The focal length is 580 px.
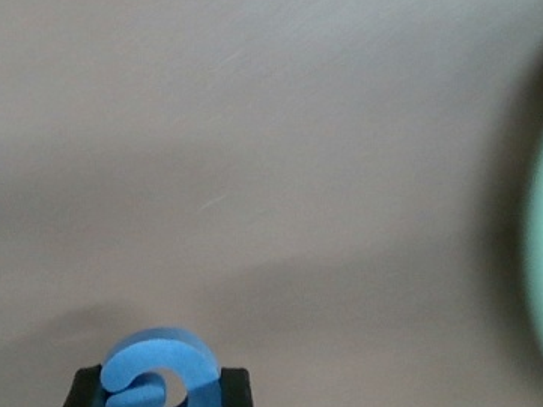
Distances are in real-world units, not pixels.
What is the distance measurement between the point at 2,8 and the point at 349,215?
0.456 ft

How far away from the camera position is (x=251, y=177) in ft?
0.675

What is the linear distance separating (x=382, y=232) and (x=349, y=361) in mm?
51

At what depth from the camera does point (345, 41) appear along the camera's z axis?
0.203m

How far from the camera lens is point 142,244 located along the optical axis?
20.3 cm

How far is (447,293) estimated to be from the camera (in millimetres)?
225

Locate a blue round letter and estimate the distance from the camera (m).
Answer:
[161, 392], 0.143 m

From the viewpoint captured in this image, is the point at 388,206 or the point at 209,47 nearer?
the point at 209,47

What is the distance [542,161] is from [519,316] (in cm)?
6.0

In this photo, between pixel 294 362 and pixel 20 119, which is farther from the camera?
pixel 294 362

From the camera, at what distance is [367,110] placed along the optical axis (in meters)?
0.208

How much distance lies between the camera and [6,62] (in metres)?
0.184

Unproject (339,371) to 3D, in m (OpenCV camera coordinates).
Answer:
(0.025, 0.063, 0.224)

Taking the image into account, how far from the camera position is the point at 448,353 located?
0.230 metres

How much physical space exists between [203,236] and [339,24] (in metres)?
0.087

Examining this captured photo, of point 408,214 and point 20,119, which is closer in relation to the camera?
point 20,119

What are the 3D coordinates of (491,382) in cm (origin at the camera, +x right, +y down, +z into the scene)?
(8.3, 6.8, 23.5)

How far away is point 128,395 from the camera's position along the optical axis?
0.141 metres
